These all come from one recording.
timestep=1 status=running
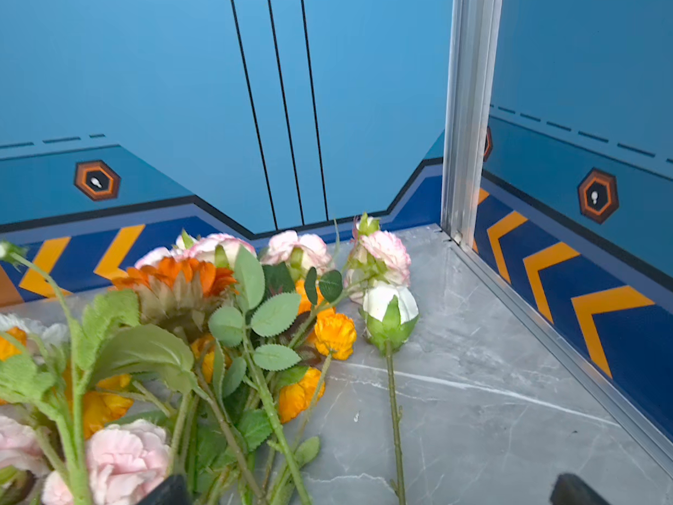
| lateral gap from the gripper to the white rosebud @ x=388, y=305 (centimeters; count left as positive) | -2.0 |
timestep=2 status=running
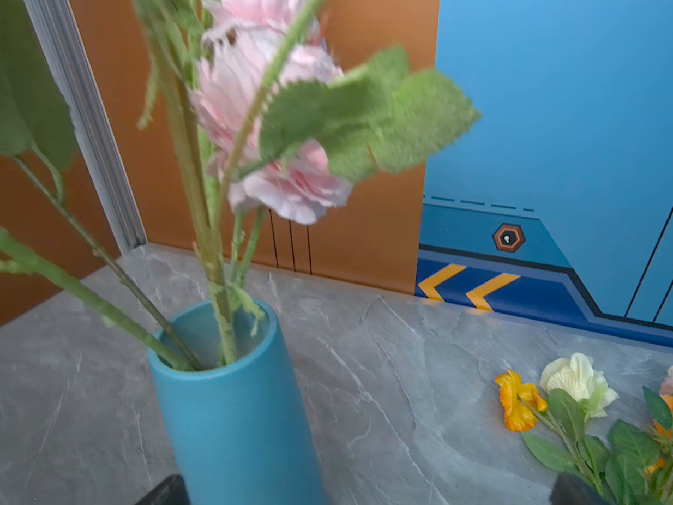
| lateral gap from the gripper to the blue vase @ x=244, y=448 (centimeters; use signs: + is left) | 6.9 |
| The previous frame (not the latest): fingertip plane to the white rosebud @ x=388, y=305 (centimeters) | 21.6 |
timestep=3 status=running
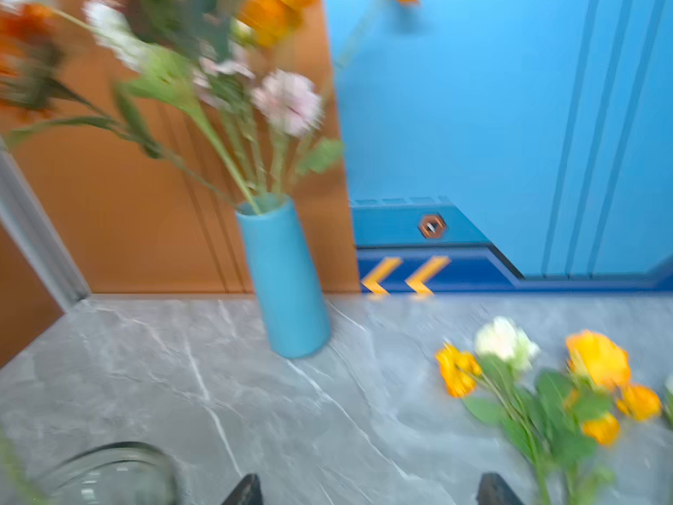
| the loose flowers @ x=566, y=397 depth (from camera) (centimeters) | 43.8 |
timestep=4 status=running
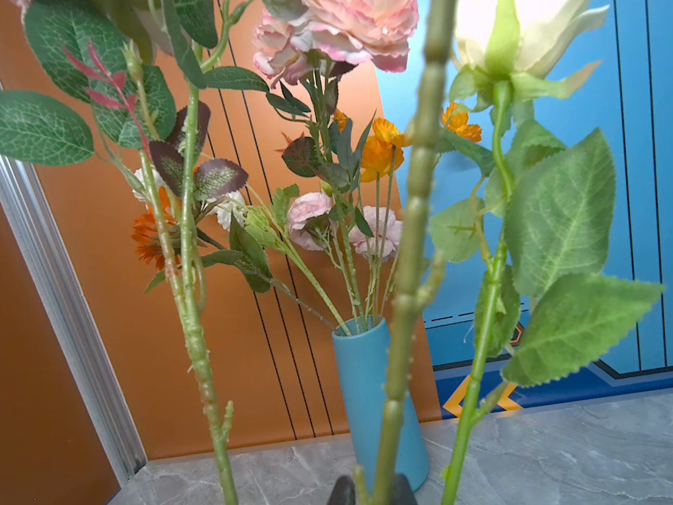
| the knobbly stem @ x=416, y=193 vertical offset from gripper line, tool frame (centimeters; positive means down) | -7.1 |
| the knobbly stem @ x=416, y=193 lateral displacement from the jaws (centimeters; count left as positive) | -1.0 |
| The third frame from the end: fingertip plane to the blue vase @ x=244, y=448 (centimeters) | 8.5 |
